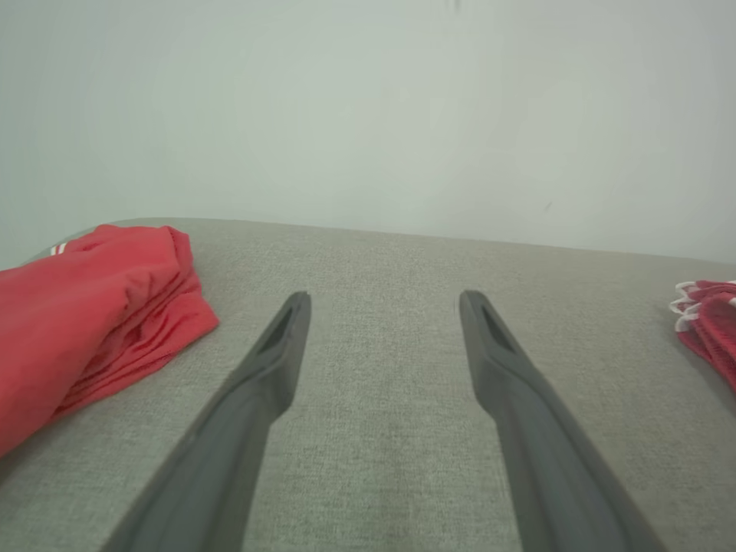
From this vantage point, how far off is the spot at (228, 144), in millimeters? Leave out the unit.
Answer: 521
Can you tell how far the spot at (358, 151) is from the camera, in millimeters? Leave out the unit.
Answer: 521
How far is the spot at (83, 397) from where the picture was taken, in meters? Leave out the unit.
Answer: 0.192
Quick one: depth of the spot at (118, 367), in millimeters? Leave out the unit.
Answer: 201
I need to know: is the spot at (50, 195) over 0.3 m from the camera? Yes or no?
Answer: Yes
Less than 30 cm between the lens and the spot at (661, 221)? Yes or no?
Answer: No
